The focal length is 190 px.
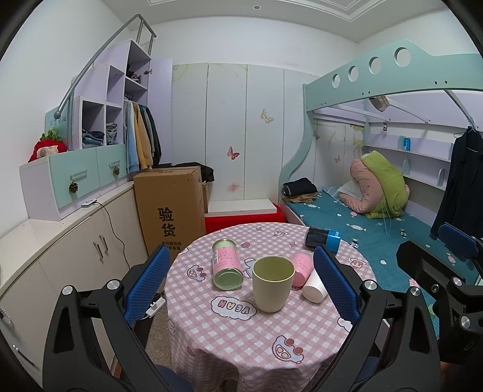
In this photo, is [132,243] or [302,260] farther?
[132,243]

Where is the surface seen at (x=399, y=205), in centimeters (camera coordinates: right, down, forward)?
(138.7, 10.1, 119.4)

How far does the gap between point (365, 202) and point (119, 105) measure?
2.13m

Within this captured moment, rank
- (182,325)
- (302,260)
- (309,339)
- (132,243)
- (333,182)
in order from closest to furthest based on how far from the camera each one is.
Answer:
(309,339)
(182,325)
(302,260)
(132,243)
(333,182)

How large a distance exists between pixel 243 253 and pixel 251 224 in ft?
0.63

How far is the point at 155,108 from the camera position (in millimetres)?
1531

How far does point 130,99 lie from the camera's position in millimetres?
1421

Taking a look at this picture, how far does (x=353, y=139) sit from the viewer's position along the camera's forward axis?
1914mm

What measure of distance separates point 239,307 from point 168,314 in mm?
152

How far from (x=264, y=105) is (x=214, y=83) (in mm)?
551

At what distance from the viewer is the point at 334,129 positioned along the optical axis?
6.105ft

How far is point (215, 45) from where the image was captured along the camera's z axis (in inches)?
58.09

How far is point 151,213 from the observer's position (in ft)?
3.83

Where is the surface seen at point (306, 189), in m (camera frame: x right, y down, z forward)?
(0.632, -0.050, 1.738)

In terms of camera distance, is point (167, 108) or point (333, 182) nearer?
point (167, 108)

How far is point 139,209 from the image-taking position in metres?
1.15

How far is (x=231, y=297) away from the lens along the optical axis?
364 millimetres
